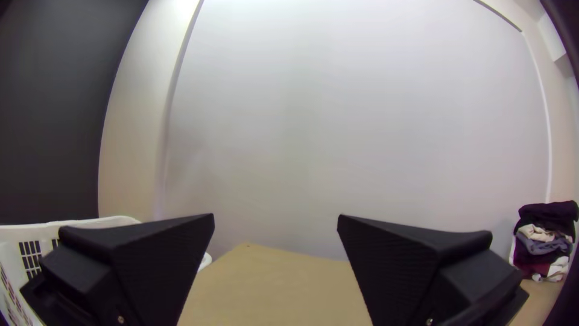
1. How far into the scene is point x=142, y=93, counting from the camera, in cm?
It's about 78.3 cm away.
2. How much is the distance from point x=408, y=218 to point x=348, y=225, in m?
I get 0.599 m.
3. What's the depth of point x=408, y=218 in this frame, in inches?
Maybe 21.2 in.
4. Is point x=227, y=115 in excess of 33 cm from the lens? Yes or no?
Yes.
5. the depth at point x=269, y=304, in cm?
Depth: 30.4 cm.
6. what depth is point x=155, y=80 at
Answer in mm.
Close to 761 mm.
